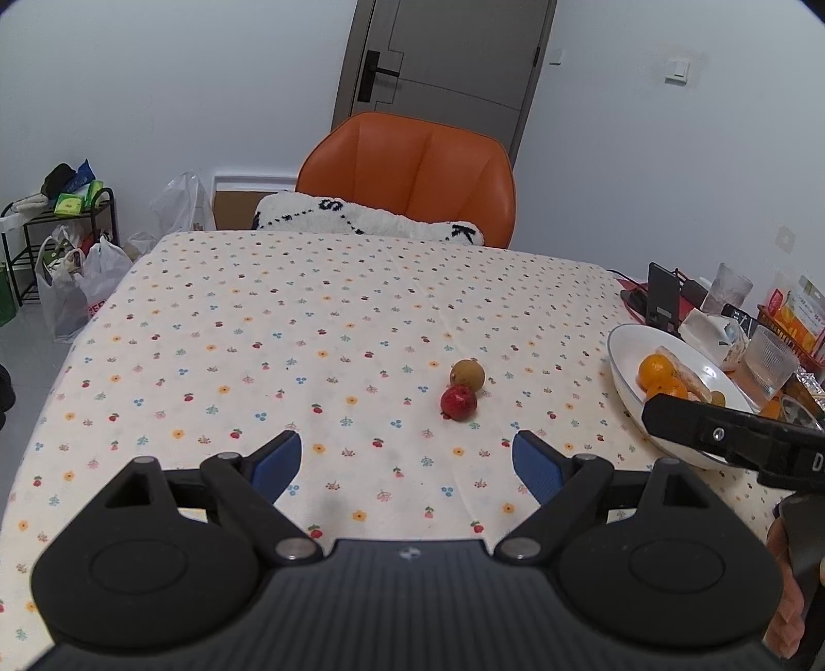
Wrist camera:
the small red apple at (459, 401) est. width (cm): 2.4
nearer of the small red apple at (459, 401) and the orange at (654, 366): small red apple
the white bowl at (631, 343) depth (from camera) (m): 0.358
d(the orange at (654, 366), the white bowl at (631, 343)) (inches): 2.0
